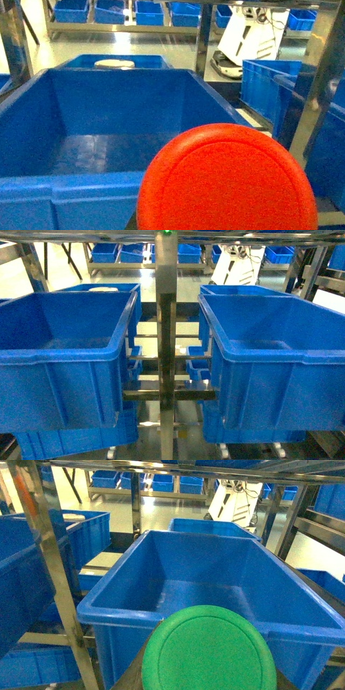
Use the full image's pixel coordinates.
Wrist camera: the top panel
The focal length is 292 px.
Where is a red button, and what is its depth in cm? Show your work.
Position in the image: (227, 209)
Endpoints: (137, 208), (316, 208)
Span in the image = 316 − 137 = 179 px
Physical span ≈ 4.0 cm
Depth = focal length × physical span ÷ span in the image = 292 × 4.0 ÷ 179 = 6.5 cm
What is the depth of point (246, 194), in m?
0.06
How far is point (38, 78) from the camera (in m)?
0.58
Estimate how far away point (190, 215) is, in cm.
6.2
